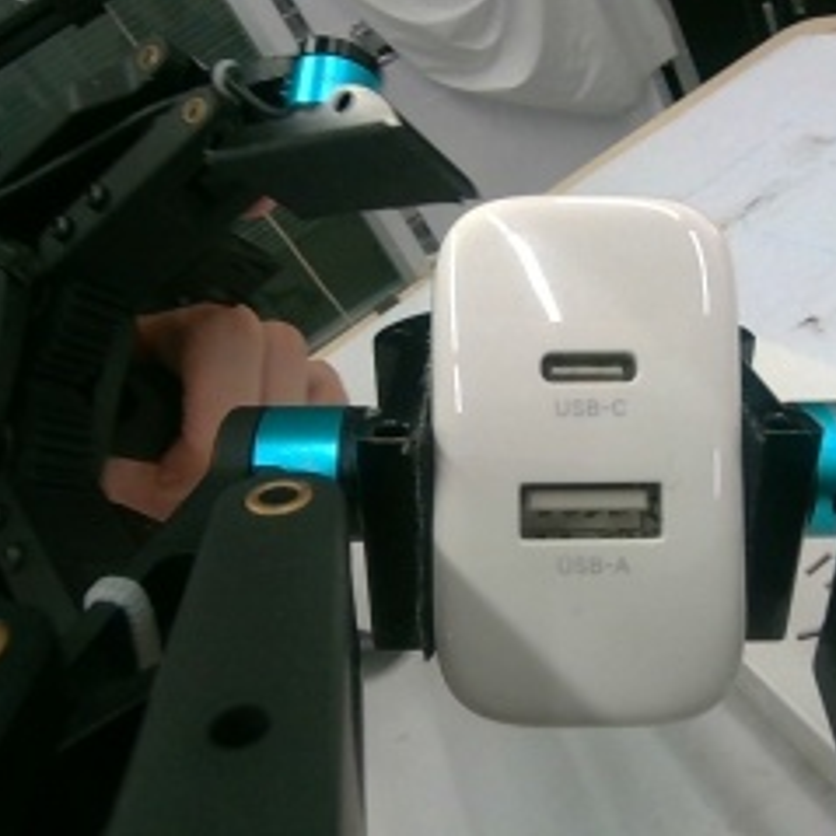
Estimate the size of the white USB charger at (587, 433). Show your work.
Actual size ≈ 6.1 cm
Opposite edges: (587, 197), (587, 725)
Size in pixels = 725 - 197 = 528 px
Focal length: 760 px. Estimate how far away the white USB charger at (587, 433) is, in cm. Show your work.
Distance = focal length · actual size / size in pixels = 760 · 6.1 / 528 = 8.8 cm
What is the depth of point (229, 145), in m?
0.129
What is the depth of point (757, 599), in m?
0.093
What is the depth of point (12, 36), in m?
1.079
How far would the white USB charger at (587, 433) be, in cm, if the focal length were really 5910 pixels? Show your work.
Distance = focal length · actual size / size in pixels = 5910 · 6.1 / 528 = 68.3 cm
